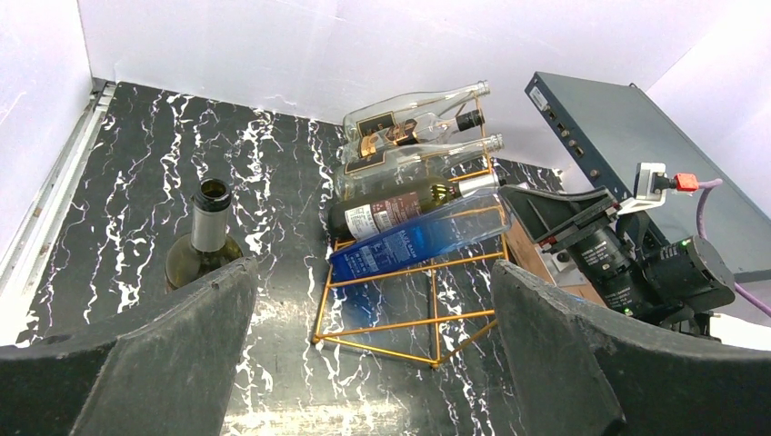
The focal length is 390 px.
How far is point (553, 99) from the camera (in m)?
0.69
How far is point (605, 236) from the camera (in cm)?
44.4
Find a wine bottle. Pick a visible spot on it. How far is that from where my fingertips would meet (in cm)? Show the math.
Where the fingertips would meet: at (372, 268), depth ≈ 14.9 cm
Wine bottle: at (392, 111), depth ≈ 78.7 cm
Forward = object depth - fingertip depth = 78.7 - 14.9 = 63.8 cm
Right of the fingertips ≈ 3.0 cm
Down from the fingertips ≈ -23.9 cm
Straight-line distance = √(forward² + right² + down²) = √(63.8² + 3.0² + (-23.9)²) = 68.2 cm
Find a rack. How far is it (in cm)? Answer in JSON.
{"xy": [432, 362], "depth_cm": 60.0}
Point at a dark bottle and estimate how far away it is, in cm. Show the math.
Position in the image: (373, 213)
Edge pixels: (329, 227), (496, 174)
Size in the image = √((496 - 329)² + (227 - 174)²) = 175 px
True size ≈ 27.8 cm
Distance = focal length · true size / size in the image = 390 · 27.8 / 175 = 62.0 cm
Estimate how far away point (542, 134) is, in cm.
105.6
